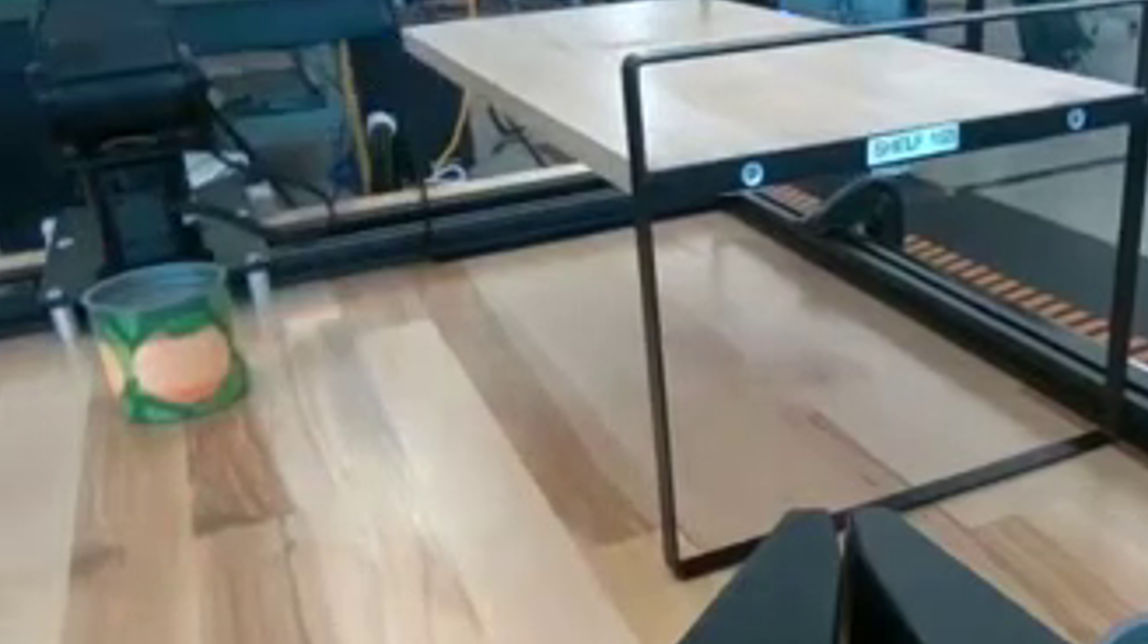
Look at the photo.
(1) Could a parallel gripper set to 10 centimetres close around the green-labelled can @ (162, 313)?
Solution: Yes
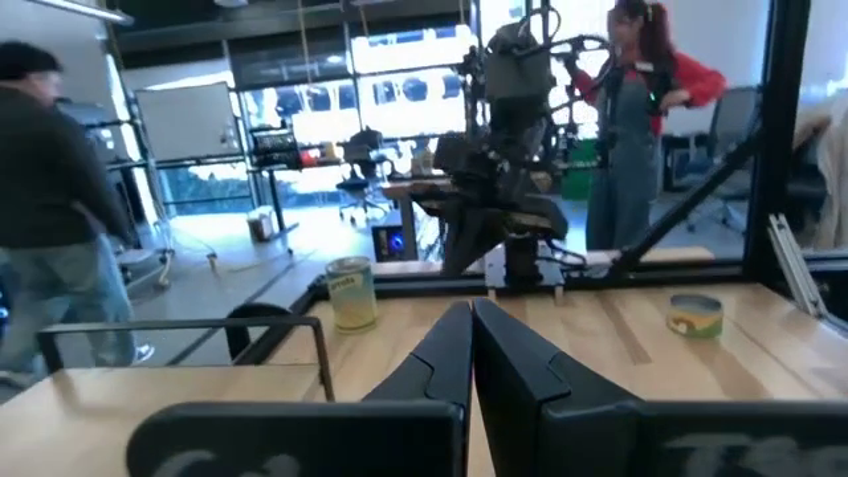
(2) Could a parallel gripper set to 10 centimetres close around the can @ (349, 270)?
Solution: Yes
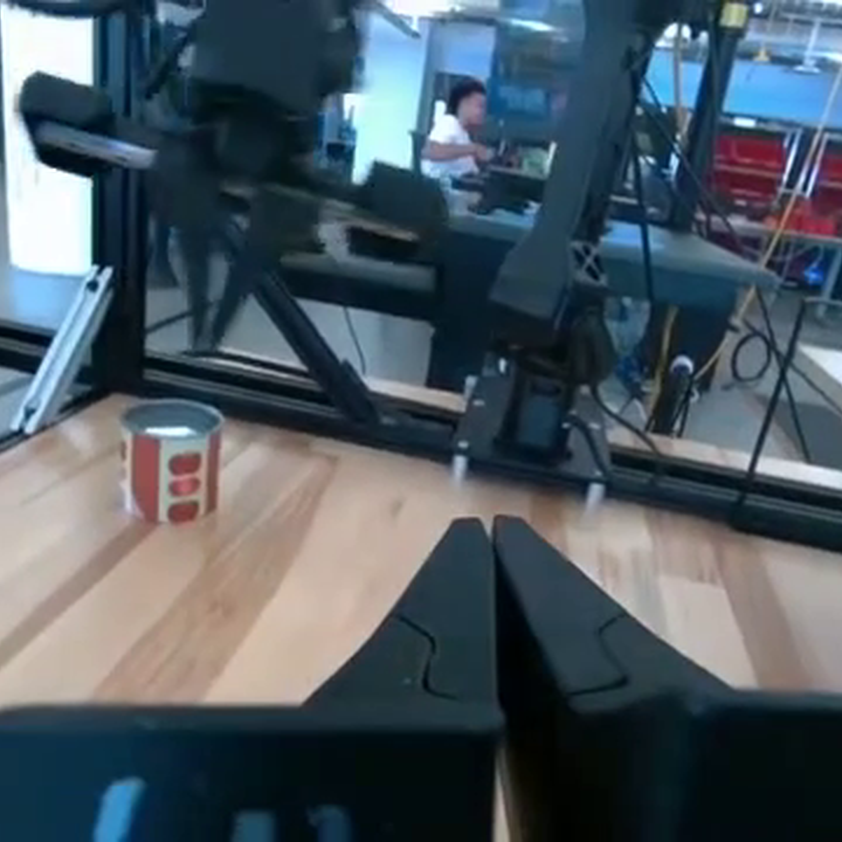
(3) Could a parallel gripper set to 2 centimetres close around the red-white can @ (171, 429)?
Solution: No
